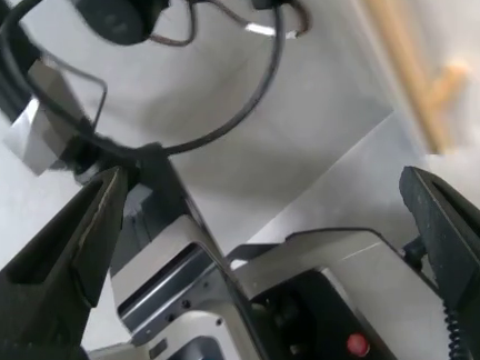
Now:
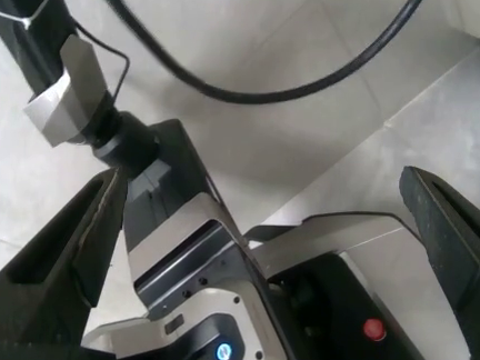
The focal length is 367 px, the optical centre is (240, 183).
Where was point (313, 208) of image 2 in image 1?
[296, 225]
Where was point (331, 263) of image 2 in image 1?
[314, 280]
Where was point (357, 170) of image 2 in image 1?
[337, 186]
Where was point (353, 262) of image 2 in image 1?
[335, 278]
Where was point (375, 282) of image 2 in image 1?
[356, 297]
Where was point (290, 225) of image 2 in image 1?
[273, 243]
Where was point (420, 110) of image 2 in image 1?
[396, 126]
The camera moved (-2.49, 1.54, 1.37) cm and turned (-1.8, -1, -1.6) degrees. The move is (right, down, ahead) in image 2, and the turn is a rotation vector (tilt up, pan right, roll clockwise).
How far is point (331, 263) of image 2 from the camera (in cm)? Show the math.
Same point in image 1: (314, 280)
Lens distortion: small
With the camera's turn undone = (314, 280) rotated by (1.8, 1, 1.6) degrees = (318, 270)
Parallax in x = 318 - 331 = -13 px
Pixels from centre = 318 - 240 = 78 px
Depth = (focal length * move right - pixels from centre * move ahead) / parallax = (367 * (-2.49) - 78 * 1.37) / (-13) = (-913.83 - 106.86) / (-13) = -1020.69 / (-13) = 78.5 cm
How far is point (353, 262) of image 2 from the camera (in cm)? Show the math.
Same point in image 1: (335, 278)
Lens distortion: small
With the camera's turn undone = (335, 278) rotated by (1.8, 1, 1.6) degrees = (339, 269)
Parallax in x = 339 - 353 = -14 px
Pixels from centre = 339 - 240 = 99 px
Depth = (focal length * move right - pixels from centre * move ahead) / parallax = (367 * (-2.49) - 99 * 1.37) / (-14) = (-913.83 - 135.63) / (-14) = -1049.46 / (-14) = 75.0 cm
